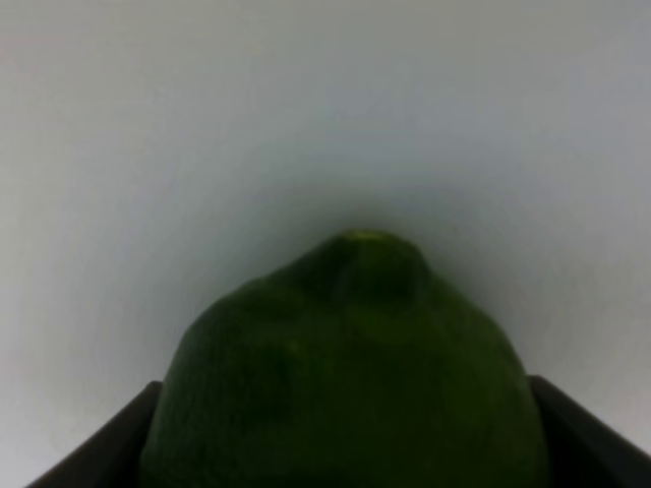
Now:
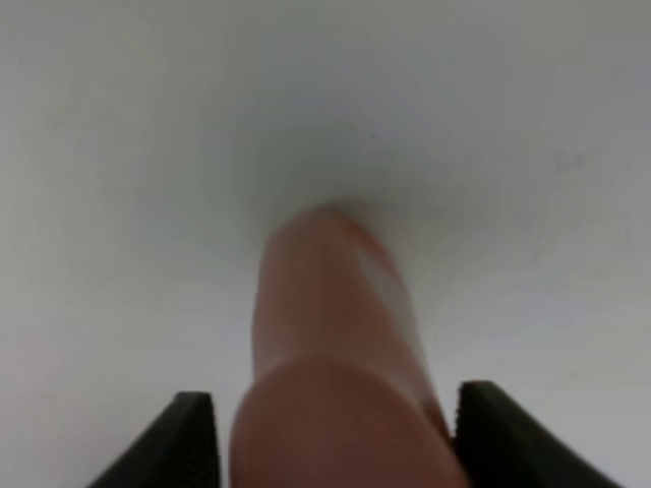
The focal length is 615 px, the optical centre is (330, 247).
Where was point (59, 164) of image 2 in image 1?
[617, 327]
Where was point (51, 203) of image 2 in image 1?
[606, 374]
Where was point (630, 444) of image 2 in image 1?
out of view
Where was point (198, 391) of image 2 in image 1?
on the gripper
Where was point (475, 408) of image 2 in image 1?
on the gripper
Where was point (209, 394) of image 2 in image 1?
on the gripper
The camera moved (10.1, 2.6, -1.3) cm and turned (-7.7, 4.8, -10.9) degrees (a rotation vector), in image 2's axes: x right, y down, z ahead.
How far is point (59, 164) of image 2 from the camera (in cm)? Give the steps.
Same point in image 1: (617, 327)
Lens distortion: small
With the camera's turn undone = (617, 327) rotated by (7.7, -4.8, 10.9) degrees = (542, 289)
Parallax in x = 542 − 59 = 483 px
Pixels from centre = 542 − 330 = 212 px
Depth = (focal length × move right − pixels from centre × move ahead) / parallax = (615 × 10.1 − 212 × (-1.3)) / 483 = (6211.5 − (-275.6)) / 483 = 6487.1 / 483 = 13.4 cm
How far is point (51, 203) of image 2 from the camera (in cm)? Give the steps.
Same point in image 1: (606, 374)
Lens distortion: small
With the camera's turn undone = (606, 374) rotated by (7.7, -4.8, 10.9) degrees = (521, 330)
Parallax in x = 521 − 51 = 470 px
Pixels from centre = 521 − 330 = 191 px
Depth = (focal length × move right − pixels from centre × move ahead) / parallax = (615 × 10.1 − 191 × (-1.3)) / 470 = (6211.5 − (-248.3)) / 470 = 6459.8 / 470 = 13.7 cm
